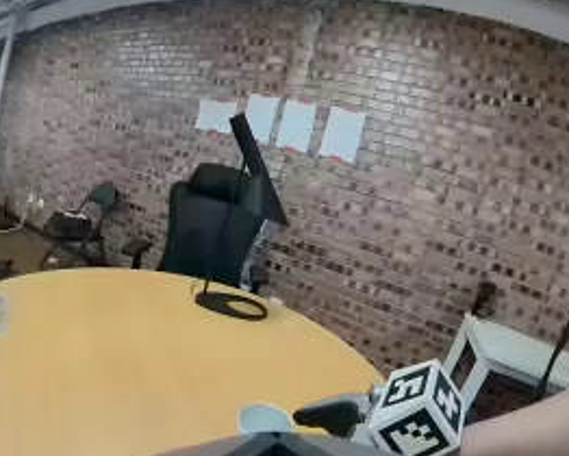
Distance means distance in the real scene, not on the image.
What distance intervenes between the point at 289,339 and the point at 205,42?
233.3 centimetres

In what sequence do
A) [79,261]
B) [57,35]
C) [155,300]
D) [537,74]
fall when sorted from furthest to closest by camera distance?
[57,35], [79,261], [537,74], [155,300]

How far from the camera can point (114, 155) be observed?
2.646 m

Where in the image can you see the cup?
[266, 420]

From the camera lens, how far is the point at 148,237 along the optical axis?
2513 mm

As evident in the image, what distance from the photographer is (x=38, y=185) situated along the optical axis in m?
3.112

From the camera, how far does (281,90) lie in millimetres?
2112

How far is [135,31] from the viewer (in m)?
2.572

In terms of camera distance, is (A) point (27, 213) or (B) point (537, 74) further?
(A) point (27, 213)

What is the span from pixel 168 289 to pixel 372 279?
4.333ft

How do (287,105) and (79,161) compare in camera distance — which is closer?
(287,105)

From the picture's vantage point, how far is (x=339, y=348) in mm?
859

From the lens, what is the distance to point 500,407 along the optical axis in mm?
1560

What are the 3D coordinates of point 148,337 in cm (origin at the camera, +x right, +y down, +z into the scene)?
(-29.1, 22.9, 64.0)

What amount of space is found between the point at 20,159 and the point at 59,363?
4.041 m

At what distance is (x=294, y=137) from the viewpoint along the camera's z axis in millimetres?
2086

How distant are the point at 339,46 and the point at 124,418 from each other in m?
2.200

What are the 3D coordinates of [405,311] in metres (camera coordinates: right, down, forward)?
(0.717, 0.480, 1.835)
